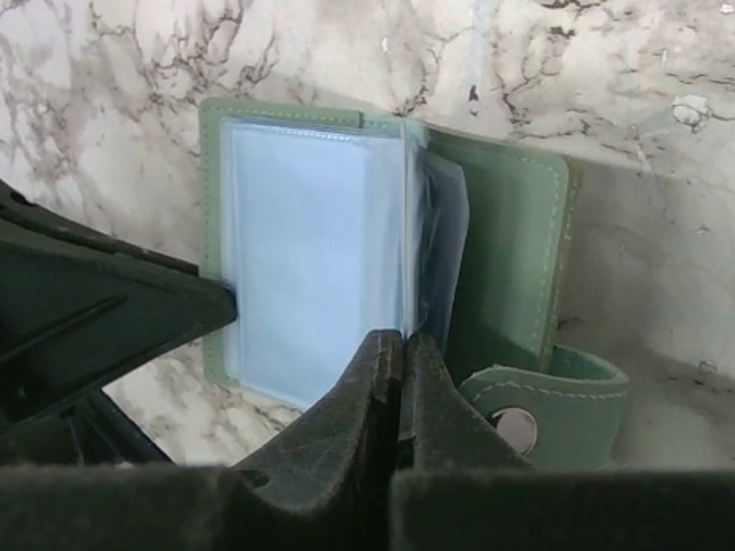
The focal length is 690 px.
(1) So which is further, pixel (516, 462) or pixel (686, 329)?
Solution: pixel (686, 329)
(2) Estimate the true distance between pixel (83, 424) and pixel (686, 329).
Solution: 15.1in
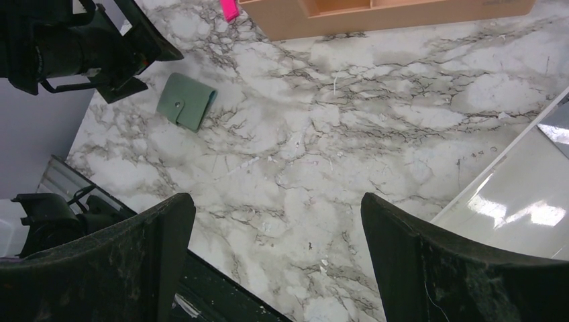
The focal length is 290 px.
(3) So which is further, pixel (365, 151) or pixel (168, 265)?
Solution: pixel (365, 151)
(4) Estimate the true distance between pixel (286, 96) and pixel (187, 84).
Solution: 7.6in
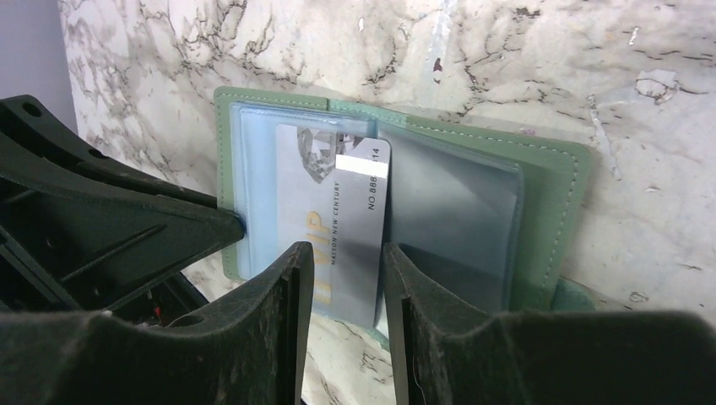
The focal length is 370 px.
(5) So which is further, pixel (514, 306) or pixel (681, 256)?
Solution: pixel (514, 306)
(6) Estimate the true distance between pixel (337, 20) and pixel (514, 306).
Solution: 5.1in
